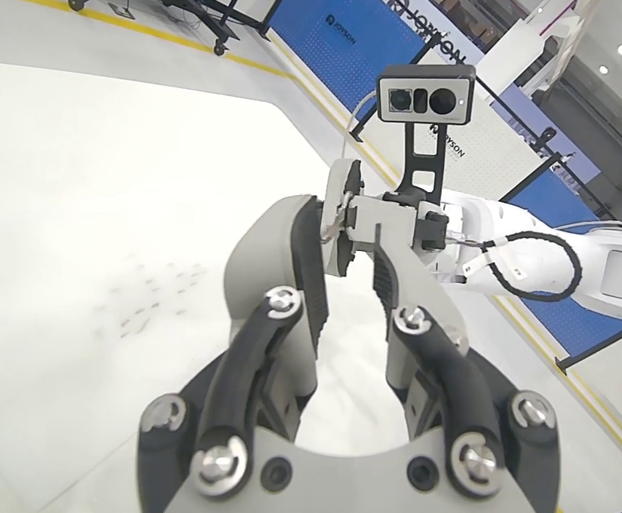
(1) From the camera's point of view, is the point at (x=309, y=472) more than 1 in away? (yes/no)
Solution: Yes.
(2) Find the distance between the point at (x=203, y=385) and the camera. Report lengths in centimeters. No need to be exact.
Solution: That's 8 cm.
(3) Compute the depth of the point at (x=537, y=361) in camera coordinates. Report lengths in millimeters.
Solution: I'd say 2727 mm.
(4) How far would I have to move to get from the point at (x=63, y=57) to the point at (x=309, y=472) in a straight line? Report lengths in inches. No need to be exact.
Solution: 78 in
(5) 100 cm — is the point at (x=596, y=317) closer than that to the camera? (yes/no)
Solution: No.
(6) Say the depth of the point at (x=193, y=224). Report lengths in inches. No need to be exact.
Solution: About 16 in.
